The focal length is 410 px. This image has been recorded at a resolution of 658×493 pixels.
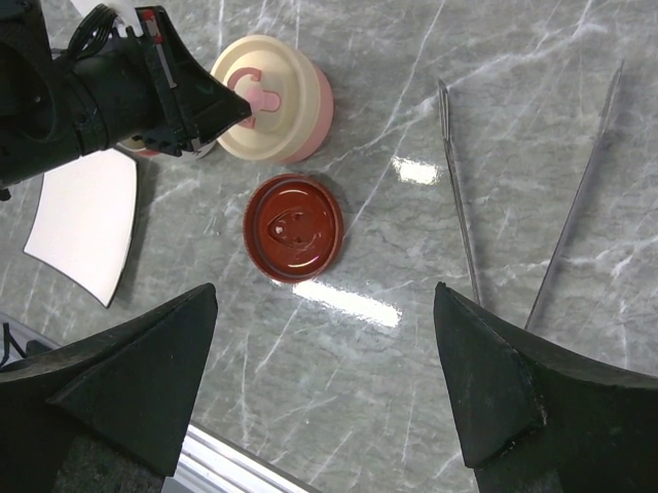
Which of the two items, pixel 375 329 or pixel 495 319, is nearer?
pixel 495 319

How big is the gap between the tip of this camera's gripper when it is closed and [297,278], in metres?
0.29

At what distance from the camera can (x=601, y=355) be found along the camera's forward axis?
333 millimetres

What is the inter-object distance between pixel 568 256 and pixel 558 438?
32.0 centimetres

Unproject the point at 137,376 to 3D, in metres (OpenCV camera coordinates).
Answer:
(-0.046, 0.031, 0.093)

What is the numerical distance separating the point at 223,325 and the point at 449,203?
308 mm

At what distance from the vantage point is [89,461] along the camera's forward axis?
7.6 centimetres

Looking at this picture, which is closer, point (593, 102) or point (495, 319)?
point (495, 319)

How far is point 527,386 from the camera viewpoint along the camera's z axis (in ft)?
0.24

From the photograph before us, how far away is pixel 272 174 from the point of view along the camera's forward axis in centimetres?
46.0

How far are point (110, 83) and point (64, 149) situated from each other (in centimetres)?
5.2

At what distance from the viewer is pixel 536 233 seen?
0.35m

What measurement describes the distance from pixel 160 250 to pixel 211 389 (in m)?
0.20

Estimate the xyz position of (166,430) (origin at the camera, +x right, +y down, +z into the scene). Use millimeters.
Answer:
(-46, 50, 107)

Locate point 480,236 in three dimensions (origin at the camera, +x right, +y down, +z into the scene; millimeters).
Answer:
(132, -7, 369)

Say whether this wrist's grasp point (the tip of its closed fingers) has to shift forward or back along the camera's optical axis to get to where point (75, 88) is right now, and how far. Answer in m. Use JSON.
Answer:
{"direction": "forward", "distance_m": 0.096}

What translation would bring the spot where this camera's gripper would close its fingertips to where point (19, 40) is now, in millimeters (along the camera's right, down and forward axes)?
(-140, -112, 34)

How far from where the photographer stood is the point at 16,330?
0.69 m

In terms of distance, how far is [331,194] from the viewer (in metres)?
0.42

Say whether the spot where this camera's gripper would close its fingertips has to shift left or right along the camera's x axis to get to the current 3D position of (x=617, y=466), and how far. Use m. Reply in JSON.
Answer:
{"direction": "right", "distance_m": 0.044}

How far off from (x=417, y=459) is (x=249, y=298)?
253 millimetres

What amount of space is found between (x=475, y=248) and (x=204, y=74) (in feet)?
0.90

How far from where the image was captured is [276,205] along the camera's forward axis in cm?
44.7

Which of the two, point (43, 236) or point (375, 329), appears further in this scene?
point (43, 236)

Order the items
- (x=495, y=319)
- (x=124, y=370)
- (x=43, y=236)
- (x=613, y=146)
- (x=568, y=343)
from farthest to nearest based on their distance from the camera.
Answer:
(x=43, y=236)
(x=568, y=343)
(x=613, y=146)
(x=495, y=319)
(x=124, y=370)

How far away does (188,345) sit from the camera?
0.12 metres

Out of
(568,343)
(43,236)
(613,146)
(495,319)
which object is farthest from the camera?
(43,236)
